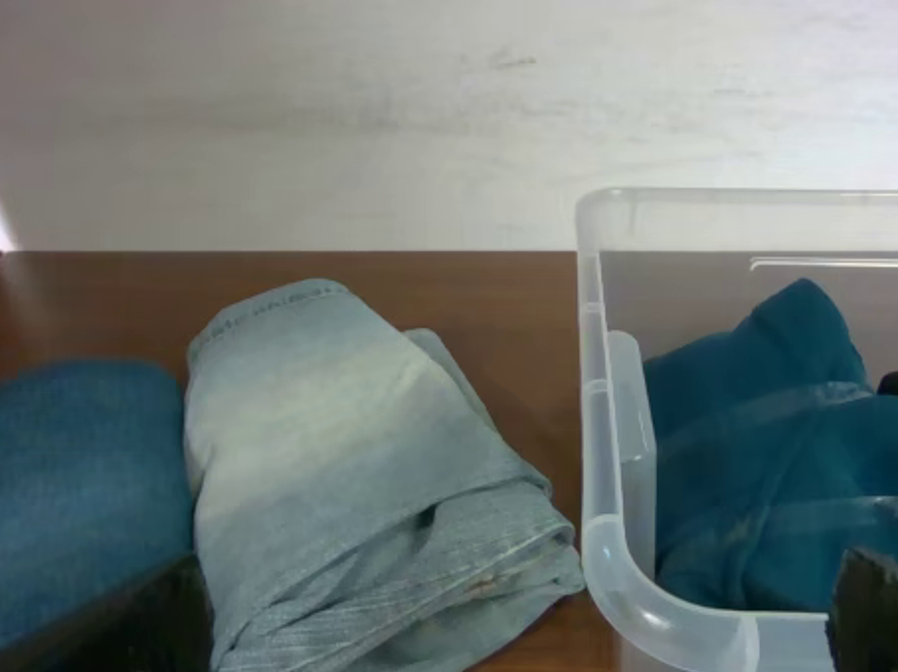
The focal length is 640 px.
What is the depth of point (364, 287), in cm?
56.3
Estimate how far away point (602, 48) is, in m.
0.53
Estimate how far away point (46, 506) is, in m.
0.26
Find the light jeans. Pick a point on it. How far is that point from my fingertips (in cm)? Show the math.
Where the fingertips would meet: pixel (520, 584), depth ≈ 9.5 cm
Light jeans: pixel (386, 534), depth ≈ 26.0 cm
Ahead = object depth − fingertip depth = 26.0 − 9.5 = 16.5 cm
Right of the fingertips ≈ -5.6 cm
Down from the fingertips ≈ 3.8 cm
Total distance = √(ahead² + right² + down²) = √(16.5² + (-5.6)² + 3.8²) = 17.8 cm
